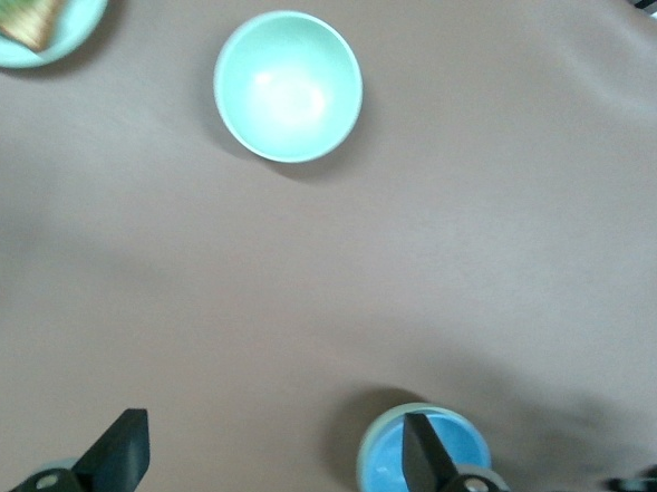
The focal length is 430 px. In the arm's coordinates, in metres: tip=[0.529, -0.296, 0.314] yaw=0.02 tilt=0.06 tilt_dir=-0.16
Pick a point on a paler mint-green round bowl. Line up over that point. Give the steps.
Paler mint-green round bowl: at (289, 77)
Spot straight below the gripper: (277, 300)
Gap right in the picture ≈ 0.019 m
Gap up in the picture ≈ 0.234 m
Picture right, in the arm's axes = (cos(yaw), sin(yaw)) = (cos(0.02), sin(0.02)) = (1.000, 0.020)
Picture up, in the arm's axes = (-sin(yaw), cos(yaw)) = (-0.020, 1.000)
Move = gap right × picture right + gap up × picture up = 0.019 × (1.000, 0.020) + 0.234 × (-0.020, 1.000) = (0.014, 0.234) m
Goal = tip + move = (0.529, -0.296) + (0.014, 0.234) = (0.543, -0.062) m
Length of the move = √(0.014² + 0.234²) = 0.234 m
Lined up before the move (within 0.02 m)? 0.234 ≥ 0.02, so no
